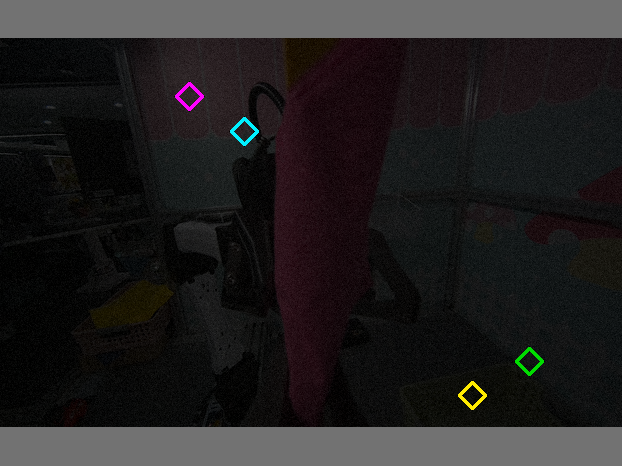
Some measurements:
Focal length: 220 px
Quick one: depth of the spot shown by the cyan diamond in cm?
67.3
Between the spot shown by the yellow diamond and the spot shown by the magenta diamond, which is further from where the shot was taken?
spot shown by the magenta diamond
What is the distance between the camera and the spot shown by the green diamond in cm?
60.3
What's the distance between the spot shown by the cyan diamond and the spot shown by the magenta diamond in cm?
17.7
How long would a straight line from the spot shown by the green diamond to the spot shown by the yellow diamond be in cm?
26.8
